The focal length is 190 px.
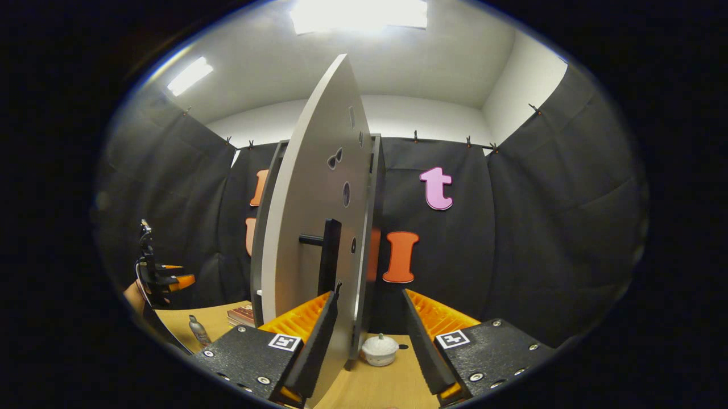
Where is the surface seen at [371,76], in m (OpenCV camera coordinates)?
(0.076, -1.787, 1.625)

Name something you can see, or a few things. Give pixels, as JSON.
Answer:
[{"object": "small grey bottle", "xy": [199, 330]}, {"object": "edge-on door", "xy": [307, 215]}, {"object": "black handle", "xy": [329, 255]}, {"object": "small white lidded jar", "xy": [380, 350]}]

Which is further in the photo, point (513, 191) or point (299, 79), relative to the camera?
point (299, 79)

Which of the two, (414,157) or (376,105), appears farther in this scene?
(376,105)

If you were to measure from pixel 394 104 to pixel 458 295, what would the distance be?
2205 mm

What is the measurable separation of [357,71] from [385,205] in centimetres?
191.4

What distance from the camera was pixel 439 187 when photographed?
0.921m

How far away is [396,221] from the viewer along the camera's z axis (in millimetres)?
923

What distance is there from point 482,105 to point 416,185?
2.007m

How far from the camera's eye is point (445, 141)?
992mm

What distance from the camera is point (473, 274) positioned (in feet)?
2.495

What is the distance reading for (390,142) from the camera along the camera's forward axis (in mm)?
1054

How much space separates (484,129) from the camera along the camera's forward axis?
1.593 meters

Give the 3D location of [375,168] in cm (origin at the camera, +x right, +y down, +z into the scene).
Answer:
(3.0, -13.9, 54.5)

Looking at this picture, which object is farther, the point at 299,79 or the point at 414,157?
the point at 299,79

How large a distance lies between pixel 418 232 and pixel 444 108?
1883 mm

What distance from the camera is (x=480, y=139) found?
1573 millimetres

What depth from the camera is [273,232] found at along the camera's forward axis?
12.8cm
